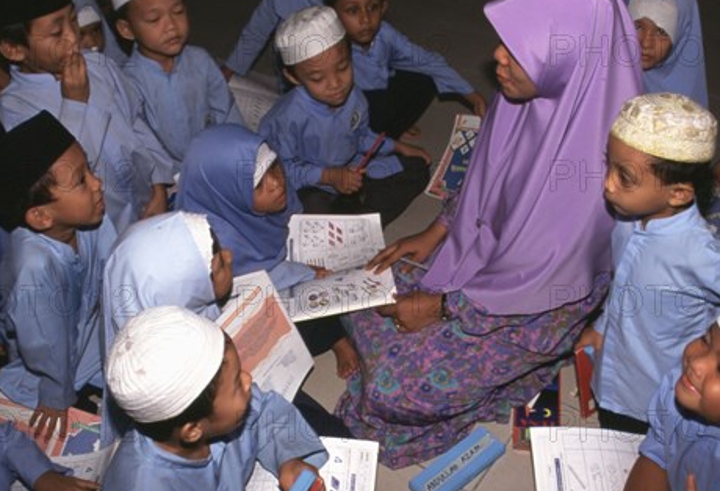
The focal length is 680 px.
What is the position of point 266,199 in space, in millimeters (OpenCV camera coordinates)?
(-348, -174, 2551)

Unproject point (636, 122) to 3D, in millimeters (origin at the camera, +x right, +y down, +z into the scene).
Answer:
(751, -334, 1802)

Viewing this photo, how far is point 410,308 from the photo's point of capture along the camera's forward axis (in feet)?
7.98

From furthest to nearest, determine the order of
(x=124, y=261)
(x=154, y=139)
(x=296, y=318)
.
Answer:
(x=154, y=139), (x=296, y=318), (x=124, y=261)

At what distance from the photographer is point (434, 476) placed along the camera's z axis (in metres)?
2.46

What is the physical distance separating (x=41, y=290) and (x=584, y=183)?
1791 mm

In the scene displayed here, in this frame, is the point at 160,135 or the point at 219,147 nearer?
the point at 219,147

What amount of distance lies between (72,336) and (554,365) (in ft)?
5.94

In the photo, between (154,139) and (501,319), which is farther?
(154,139)

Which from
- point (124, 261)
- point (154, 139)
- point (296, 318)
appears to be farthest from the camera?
point (154, 139)

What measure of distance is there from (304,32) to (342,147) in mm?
625

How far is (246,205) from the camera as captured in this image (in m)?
2.58

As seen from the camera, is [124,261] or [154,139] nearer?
[124,261]

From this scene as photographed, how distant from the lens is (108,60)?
9.57 feet

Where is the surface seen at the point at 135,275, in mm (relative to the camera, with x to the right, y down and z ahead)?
(-657, 89, 2018)

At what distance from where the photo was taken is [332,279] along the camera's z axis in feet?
8.50

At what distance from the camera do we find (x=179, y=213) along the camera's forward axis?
81.4 inches

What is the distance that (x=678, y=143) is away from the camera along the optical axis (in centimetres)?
176

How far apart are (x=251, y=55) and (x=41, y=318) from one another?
6.98 ft

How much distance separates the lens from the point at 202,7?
5.40 m

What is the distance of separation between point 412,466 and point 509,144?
1.25m

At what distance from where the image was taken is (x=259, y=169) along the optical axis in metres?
2.51

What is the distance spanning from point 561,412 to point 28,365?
1954mm
